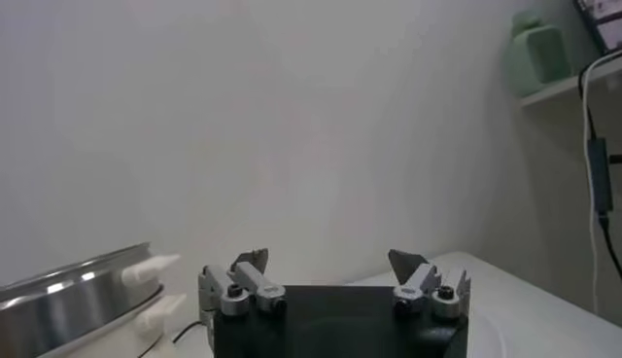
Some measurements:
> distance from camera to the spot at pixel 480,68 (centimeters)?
69.4 cm
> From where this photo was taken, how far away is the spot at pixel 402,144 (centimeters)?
68.6 cm
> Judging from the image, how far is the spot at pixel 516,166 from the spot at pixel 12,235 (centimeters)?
107.2 cm
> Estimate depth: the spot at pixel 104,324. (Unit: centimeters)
33.7 cm
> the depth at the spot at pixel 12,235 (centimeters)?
64.3 cm
